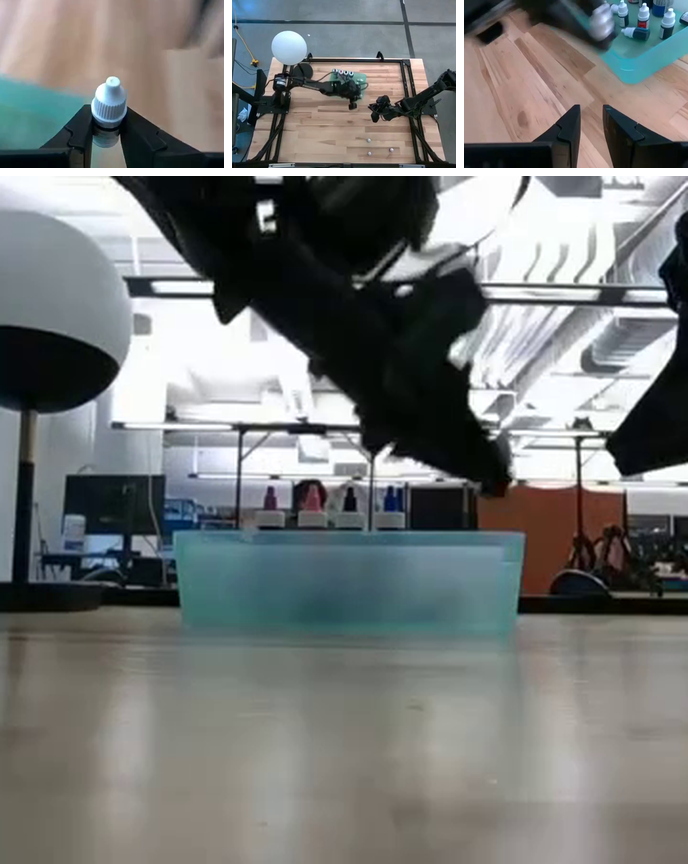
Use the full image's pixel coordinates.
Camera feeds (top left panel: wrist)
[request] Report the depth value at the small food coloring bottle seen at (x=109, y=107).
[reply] 8.2 centimeters
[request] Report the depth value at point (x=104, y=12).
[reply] 28.3 centimeters
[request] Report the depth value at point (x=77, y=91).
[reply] 21.6 centimeters
